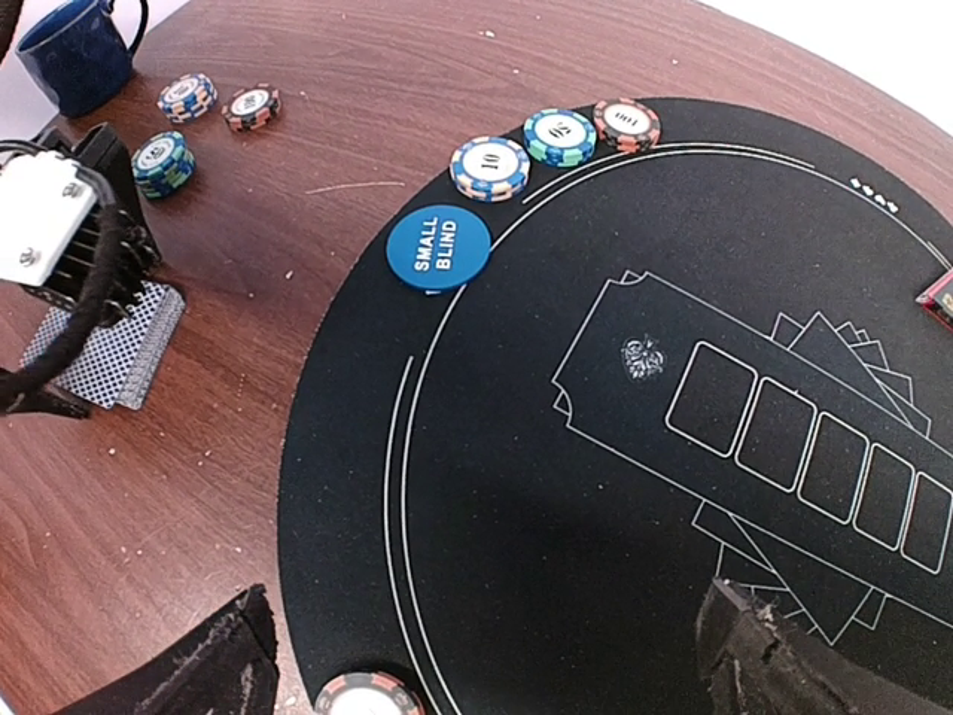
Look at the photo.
Query: Report the distance the blue disc lies ahead of the fingertips along the gripper's heading. Give it in m. A rough figure will do.
Result: 0.17 m.
Query: left/right distance from the fingertips to the blue disc
Give it in m. A rough figure will do.
Result: Left: 0.02 m.
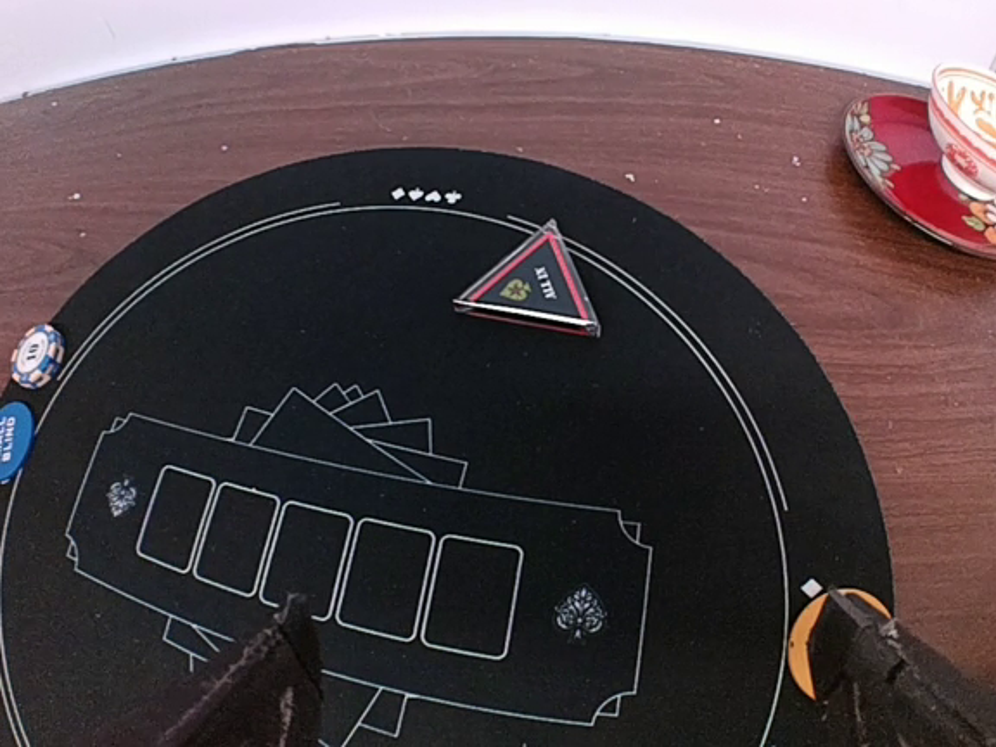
Query: Report the distance the red triangle marker seen at (533, 284) lies ahead of the fingertips along the gripper's heading. Give it in m. A rough figure will do.
Result: 0.20 m.
